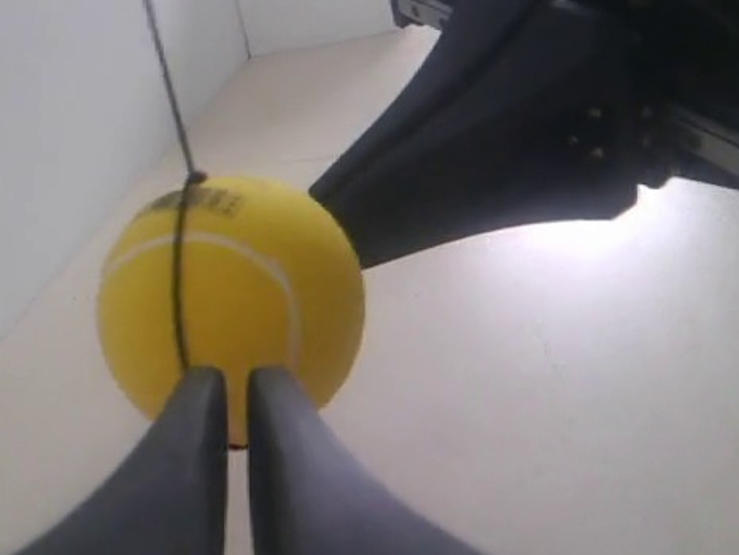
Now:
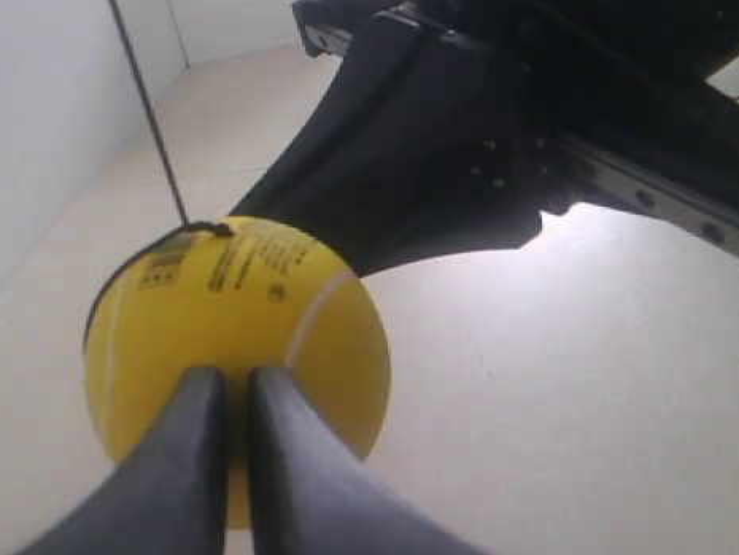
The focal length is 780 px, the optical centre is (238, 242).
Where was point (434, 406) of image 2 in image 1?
[497, 395]
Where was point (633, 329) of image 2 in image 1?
[706, 329]
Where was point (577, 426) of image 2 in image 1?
[645, 422]
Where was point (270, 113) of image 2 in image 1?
[333, 105]
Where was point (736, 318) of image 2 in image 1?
out of view
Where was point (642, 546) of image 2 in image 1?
[710, 541]
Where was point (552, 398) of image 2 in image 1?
[619, 393]
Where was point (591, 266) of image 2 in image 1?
[664, 264]
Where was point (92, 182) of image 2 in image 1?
[155, 167]
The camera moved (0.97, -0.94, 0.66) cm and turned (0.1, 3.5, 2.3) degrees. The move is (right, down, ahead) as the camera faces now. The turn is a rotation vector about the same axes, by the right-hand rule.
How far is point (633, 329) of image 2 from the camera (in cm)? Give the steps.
Match in image 1: (706, 329)
Lens distortion: small
Corrected for the turn = (706, 329) rotated by (-0.1, -3.5, -2.3) degrees = (646, 310)
Parallax in y = 310 - 329 = -19 px
Pixels from centre = 310 - 242 = 68 px
Depth = (focal length · move down - pixels from centre · move ahead) / parallax = (780 · (-0.94) - 68 · 0.66) / (-19) = (-733.2 - 44.88) / (-19) = -778.08 / (-19) = 41.0 cm
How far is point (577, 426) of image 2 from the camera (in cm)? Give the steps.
Match in image 1: (645, 422)
Lens distortion: small
Corrected for the turn = (645, 422) rotated by (-0.1, -3.5, -2.3) degrees = (593, 403)
Parallax in y = 403 - 426 = -23 px
Pixels from centre = 403 - 242 = 161 px
Depth = (focal length · move down - pixels from centre · move ahead) / parallax = (780 · (-0.94) - 161 · 0.66) / (-23) = (-733.2 - 106.26) / (-23) = -839.46 / (-23) = 36.5 cm
